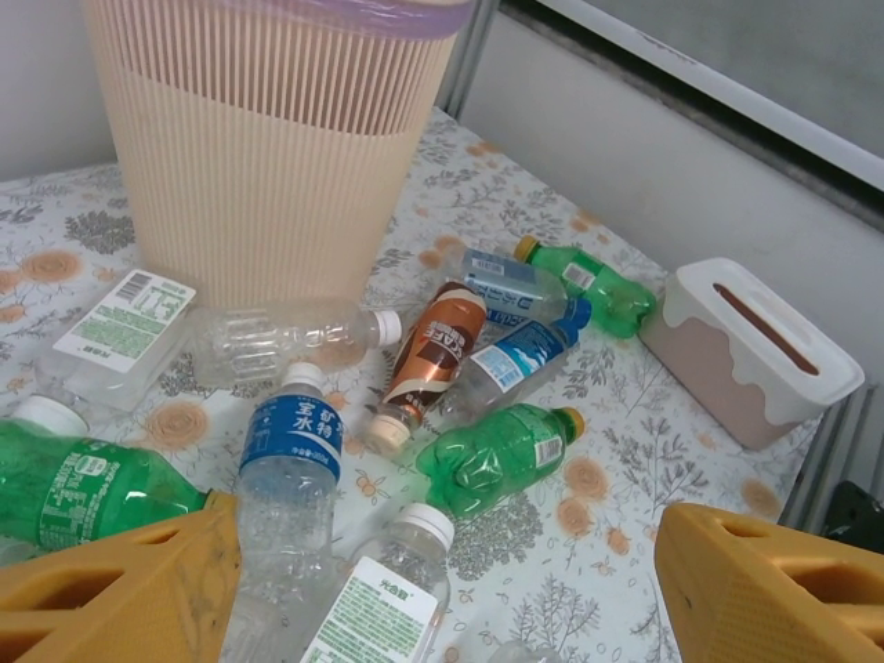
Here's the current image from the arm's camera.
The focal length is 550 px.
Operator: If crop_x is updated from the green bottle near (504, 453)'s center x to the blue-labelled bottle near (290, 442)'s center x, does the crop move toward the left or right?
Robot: Left.
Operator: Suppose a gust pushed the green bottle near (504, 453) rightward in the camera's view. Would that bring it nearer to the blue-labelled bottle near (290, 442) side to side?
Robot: No.
